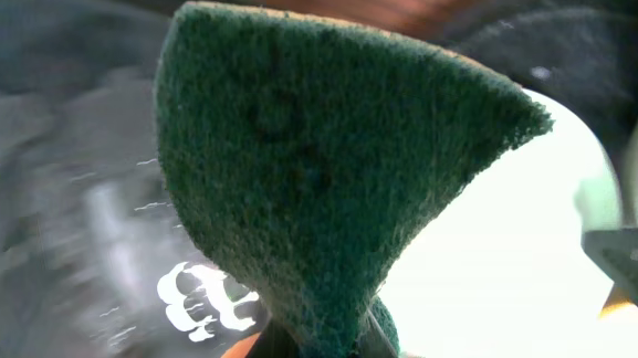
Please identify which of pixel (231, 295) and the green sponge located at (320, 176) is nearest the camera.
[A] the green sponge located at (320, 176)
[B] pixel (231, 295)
[A] the green sponge located at (320, 176)
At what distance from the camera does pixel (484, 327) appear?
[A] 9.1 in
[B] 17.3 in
[A] 9.1 in
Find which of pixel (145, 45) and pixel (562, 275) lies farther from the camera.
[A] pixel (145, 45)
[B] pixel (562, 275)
[B] pixel (562, 275)
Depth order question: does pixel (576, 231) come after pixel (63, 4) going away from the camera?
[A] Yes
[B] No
[A] Yes
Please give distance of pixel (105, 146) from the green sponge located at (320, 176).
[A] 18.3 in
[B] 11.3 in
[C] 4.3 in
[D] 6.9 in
[D] 6.9 in
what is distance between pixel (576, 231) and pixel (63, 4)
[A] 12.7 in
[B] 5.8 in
[A] 12.7 in
